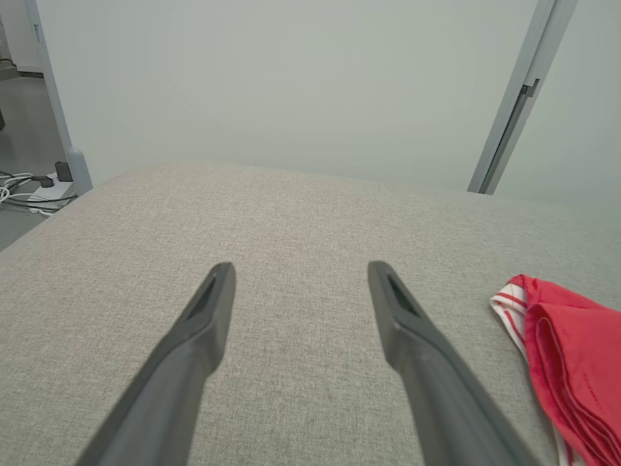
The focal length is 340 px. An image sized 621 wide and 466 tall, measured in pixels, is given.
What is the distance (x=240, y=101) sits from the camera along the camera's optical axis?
2.246 feet

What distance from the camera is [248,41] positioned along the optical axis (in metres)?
0.621

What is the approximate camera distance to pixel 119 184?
1.410 ft

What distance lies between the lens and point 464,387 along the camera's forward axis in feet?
0.215

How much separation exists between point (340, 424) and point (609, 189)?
853 millimetres

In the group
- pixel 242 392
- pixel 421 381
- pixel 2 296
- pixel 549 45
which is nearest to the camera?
pixel 421 381

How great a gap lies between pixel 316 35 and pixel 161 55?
0.307 meters

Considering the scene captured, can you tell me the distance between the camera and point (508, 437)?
0.057m

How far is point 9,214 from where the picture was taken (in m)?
1.120

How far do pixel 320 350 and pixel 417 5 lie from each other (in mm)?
612

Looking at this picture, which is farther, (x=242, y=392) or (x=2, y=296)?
(x=2, y=296)

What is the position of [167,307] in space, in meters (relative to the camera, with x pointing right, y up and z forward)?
(-0.106, -0.055, 0.248)

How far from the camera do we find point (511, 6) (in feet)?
1.824

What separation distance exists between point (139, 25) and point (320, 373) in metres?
0.710

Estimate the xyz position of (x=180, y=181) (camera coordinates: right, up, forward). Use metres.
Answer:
(-0.173, 0.068, 0.442)

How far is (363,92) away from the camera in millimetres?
656

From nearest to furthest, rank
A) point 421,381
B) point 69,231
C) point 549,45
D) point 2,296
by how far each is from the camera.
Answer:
point 421,381
point 2,296
point 69,231
point 549,45

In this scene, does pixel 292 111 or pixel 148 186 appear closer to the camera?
pixel 148 186

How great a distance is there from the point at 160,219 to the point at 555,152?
0.769 meters

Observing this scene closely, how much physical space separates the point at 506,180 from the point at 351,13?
1.580ft

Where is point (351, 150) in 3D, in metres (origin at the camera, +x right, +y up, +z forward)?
(0.086, 0.177, 0.724)

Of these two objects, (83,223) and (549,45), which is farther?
(549,45)

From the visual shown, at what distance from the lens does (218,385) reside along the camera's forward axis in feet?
0.666
